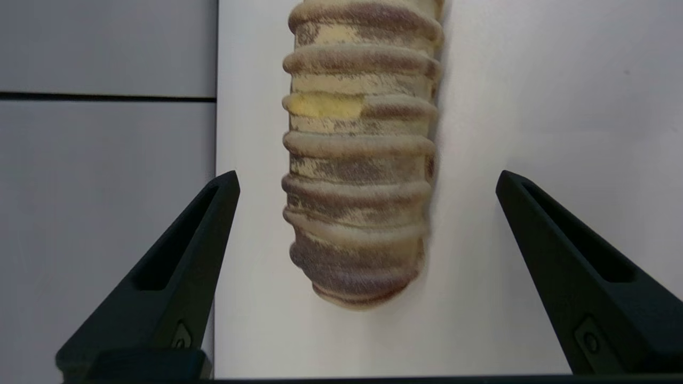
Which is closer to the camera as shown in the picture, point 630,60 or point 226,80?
point 630,60

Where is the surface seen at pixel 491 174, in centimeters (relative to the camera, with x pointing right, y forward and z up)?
(6.4, 15.3, 1.0)

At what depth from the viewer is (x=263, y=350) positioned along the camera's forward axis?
0.247 m

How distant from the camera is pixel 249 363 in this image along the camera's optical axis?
25.8 centimetres

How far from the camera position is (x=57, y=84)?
0.475 ft

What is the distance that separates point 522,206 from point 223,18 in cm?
19.0

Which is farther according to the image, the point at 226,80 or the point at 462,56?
the point at 226,80

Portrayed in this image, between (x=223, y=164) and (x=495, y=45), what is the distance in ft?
0.553

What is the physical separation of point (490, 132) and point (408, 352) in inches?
4.99

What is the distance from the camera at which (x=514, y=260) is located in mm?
157

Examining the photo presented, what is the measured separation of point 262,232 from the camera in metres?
0.222

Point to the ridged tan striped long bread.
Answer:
(359, 160)

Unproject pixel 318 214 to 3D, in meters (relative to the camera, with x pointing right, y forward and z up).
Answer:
(-0.012, 0.146, -0.007)

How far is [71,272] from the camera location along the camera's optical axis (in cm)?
16.6

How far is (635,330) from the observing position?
64mm

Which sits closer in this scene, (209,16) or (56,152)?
(56,152)

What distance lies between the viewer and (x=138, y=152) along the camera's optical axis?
18.2 cm
